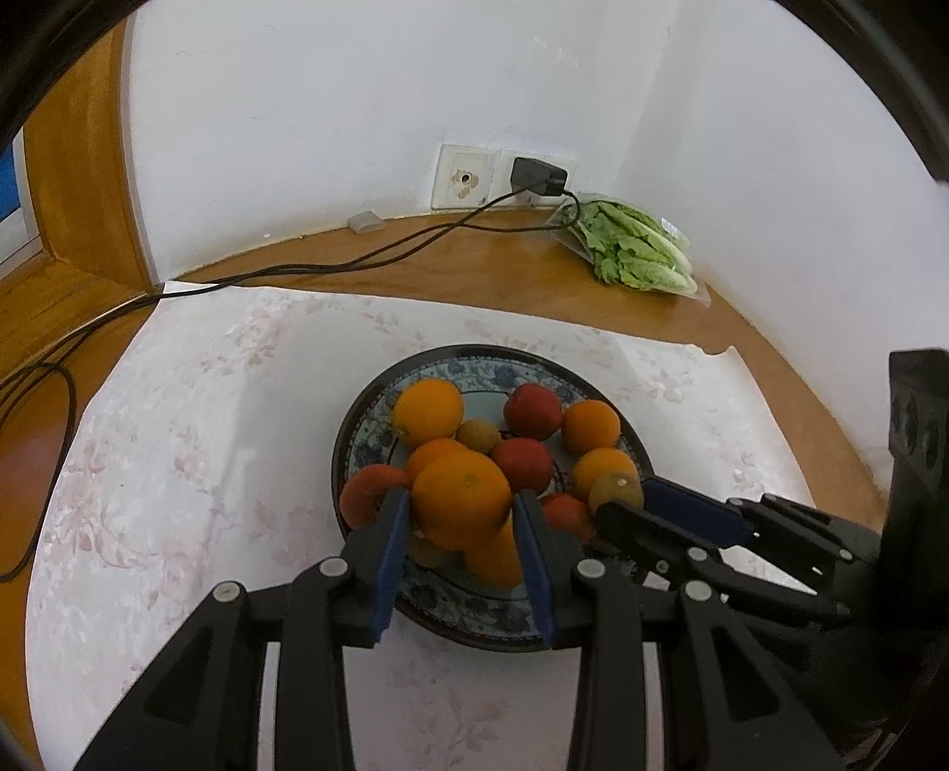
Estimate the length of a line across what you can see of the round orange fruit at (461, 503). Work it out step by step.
Actual size ≈ 3.2 cm
Endpoints: (450, 453), (472, 546)
Size in the image = √((472 - 450)² + (546 - 453)²) = 96 px
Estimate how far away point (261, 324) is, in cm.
23.3
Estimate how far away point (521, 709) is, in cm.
11.8
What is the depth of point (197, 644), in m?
0.048
